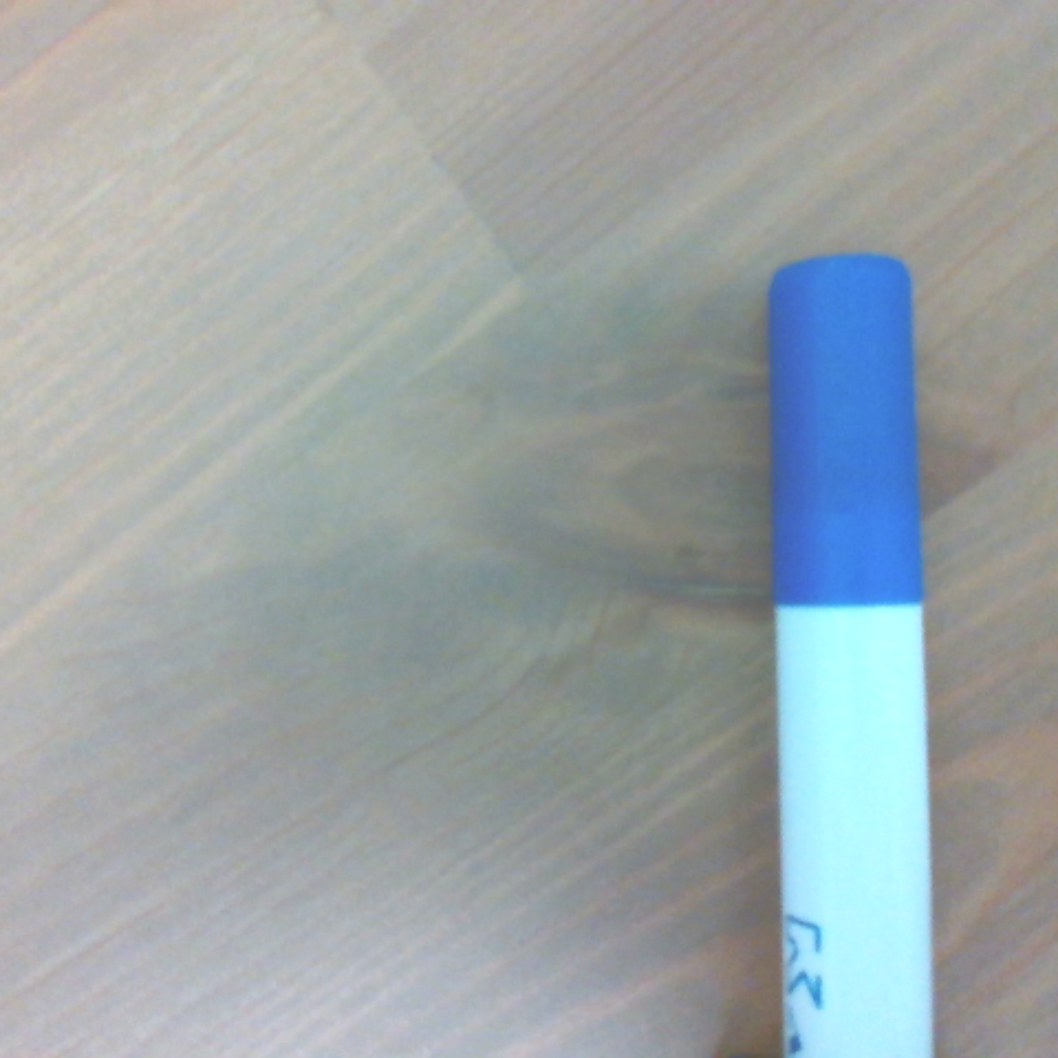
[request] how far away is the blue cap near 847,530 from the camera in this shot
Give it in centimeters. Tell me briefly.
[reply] The blue cap near 847,530 has a depth from the camera of 13.4 cm.
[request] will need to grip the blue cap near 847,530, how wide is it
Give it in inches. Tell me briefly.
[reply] The real width of the blue cap near 847,530 is roughly 0.6 in.
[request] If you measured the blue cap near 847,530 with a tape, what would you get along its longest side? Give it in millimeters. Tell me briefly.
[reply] Along its longest axis, the blue cap near 847,530 measures 35 mm.
